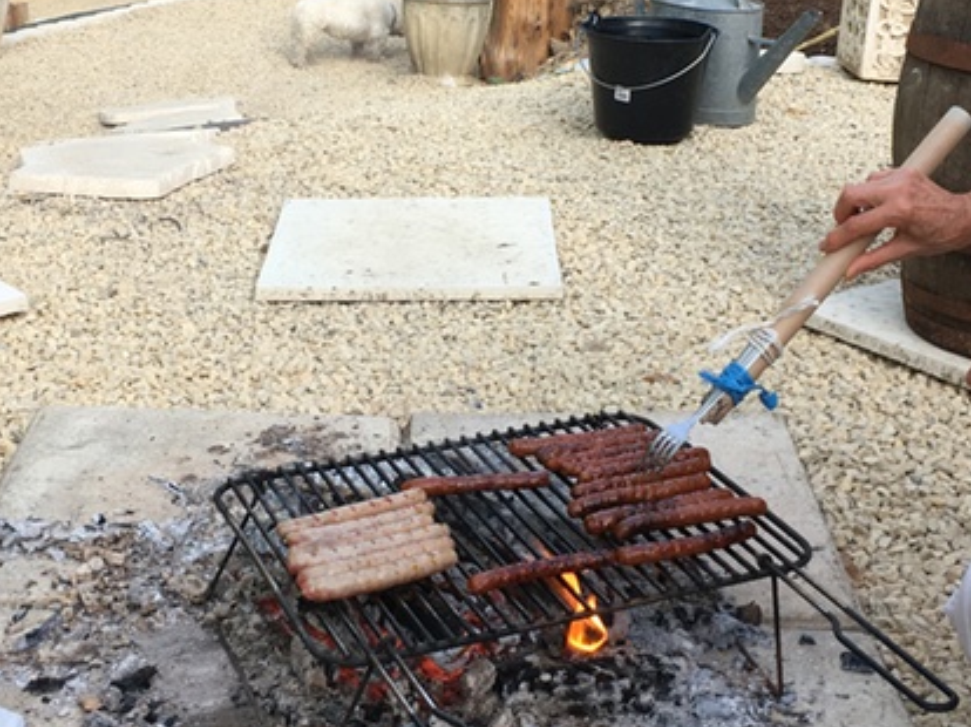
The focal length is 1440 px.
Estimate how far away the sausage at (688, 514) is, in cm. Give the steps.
Edges: (610, 530), (765, 503)
Actual span ≈ 26.3 cm
Apparent span = √((765 − 610)² + (530 − 503)²) = 157 px
Depth = focal length × actual span ÷ apparent span = 1440 × 26.3 ÷ 157 = 241.2 cm
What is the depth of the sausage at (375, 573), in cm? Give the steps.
Edges: (298, 590), (456, 552)
Actual span ≈ 25.0 cm
Apparent span = √((456 − 298)² + (590 − 552)²) = 163 px
Depth = focal length × actual span ÷ apparent span = 1440 × 25.0 ÷ 163 = 220.9 cm
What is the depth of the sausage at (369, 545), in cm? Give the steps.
Edges: (286, 552), (449, 533)
Actual span ≈ 26.3 cm
Apparent span = √((449 − 286)² + (552 − 533)²) = 164 px
Depth = focal length × actual span ÷ apparent span = 1440 × 26.3 ÷ 164 = 230.9 cm
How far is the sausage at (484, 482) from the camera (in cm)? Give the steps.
Edges: (401, 488), (550, 480)
Actual span ≈ 26.7 cm
Apparent span = √((550 − 401)² + (488 − 480)²) = 149 px
Depth = focal length × actual span ÷ apparent span = 1440 × 26.7 ÷ 149 = 258.0 cm
